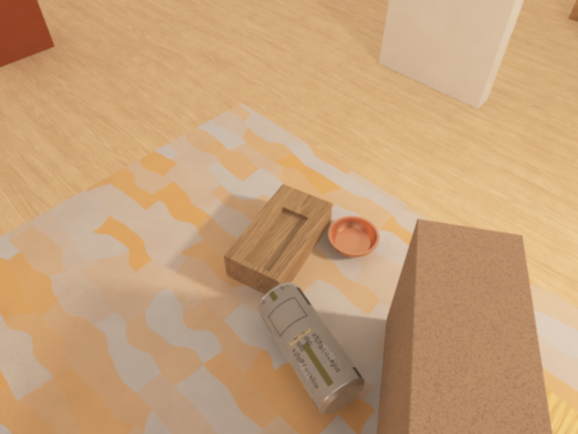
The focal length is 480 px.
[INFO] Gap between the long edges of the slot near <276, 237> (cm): 3.7
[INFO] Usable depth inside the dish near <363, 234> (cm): 1.3
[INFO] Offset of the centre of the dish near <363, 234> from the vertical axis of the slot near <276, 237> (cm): 10.1
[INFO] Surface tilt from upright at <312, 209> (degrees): 90
